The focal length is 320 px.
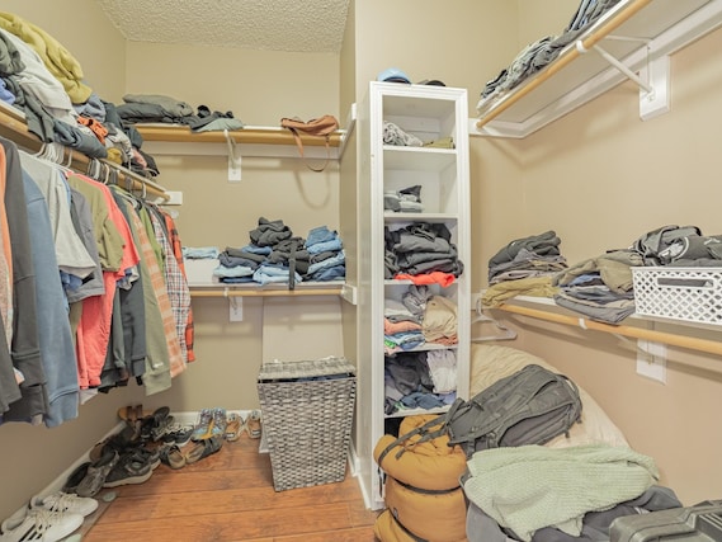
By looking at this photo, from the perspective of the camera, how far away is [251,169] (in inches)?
81.3

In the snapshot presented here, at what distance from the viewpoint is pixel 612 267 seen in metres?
0.97

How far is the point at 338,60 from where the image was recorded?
2.22 meters

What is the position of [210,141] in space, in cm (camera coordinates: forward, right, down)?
(194, -94, -80)

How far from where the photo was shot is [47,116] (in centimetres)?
96

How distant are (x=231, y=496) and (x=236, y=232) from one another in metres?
1.45

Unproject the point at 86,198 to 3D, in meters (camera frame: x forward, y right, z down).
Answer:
(1.01, -0.91, -0.24)

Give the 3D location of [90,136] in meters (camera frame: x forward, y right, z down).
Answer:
(1.14, -1.01, -0.50)

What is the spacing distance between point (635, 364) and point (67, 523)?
2159 millimetres

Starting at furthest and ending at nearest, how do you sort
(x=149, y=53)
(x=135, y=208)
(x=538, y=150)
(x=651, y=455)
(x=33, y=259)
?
(x=149, y=53) > (x=538, y=150) > (x=135, y=208) > (x=651, y=455) > (x=33, y=259)

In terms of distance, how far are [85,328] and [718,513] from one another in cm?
151

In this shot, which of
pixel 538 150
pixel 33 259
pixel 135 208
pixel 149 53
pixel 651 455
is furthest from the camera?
pixel 149 53

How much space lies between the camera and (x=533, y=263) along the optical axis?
1.37m

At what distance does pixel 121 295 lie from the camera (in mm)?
1119

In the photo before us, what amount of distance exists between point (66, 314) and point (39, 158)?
560 millimetres

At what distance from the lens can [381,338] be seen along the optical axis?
135cm

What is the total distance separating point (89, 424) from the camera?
163 cm

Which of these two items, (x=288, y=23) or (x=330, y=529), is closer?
(x=330, y=529)

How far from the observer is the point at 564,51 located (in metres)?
1.12

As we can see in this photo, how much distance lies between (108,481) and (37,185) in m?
1.40

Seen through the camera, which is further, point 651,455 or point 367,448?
point 367,448

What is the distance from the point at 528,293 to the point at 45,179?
65.5 inches

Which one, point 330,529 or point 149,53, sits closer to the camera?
point 330,529
